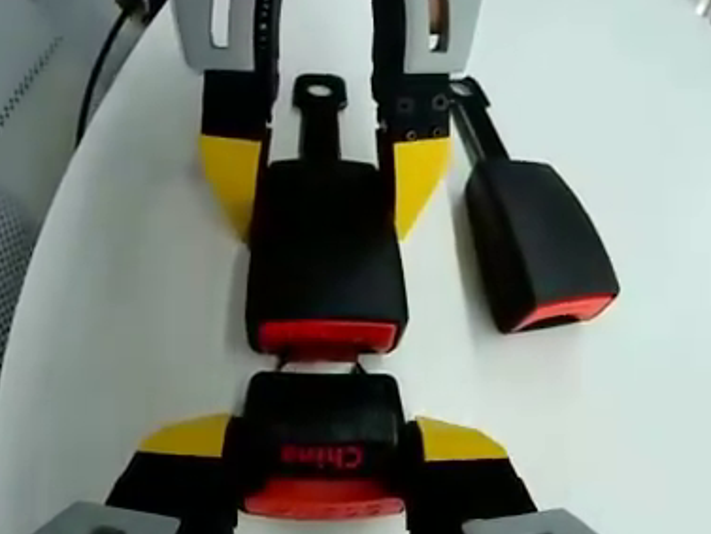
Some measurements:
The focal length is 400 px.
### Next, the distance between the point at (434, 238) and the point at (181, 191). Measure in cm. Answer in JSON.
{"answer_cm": 11.7}

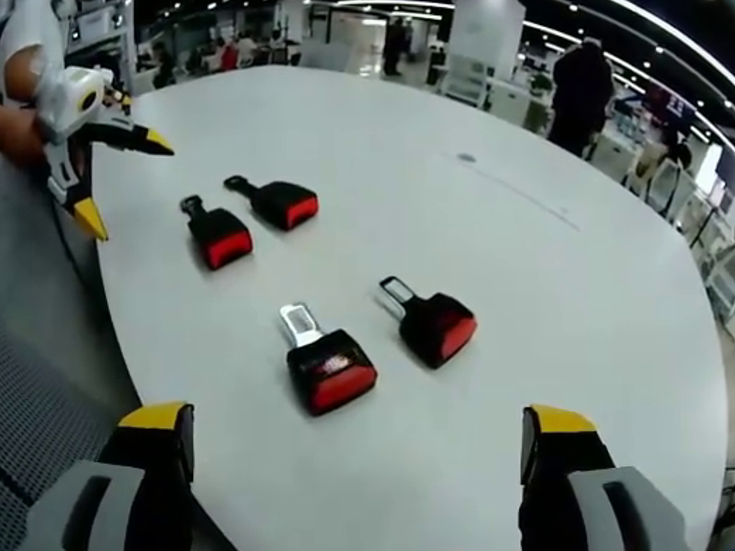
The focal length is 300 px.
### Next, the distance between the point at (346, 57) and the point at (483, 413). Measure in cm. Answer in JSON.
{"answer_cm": 179.3}

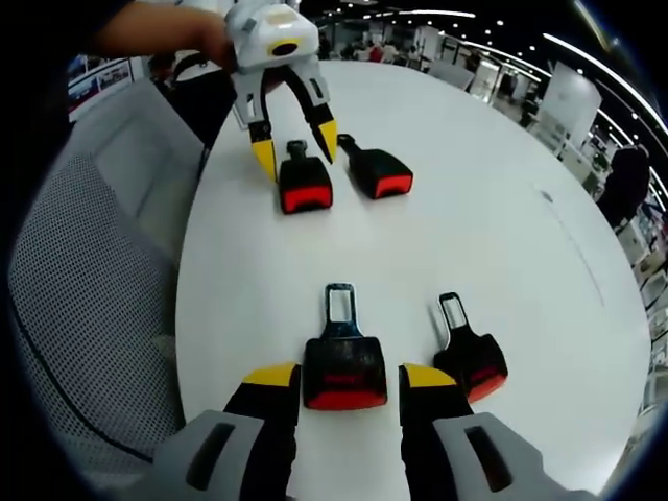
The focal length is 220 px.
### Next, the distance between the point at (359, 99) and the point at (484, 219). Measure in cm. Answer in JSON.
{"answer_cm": 43.0}

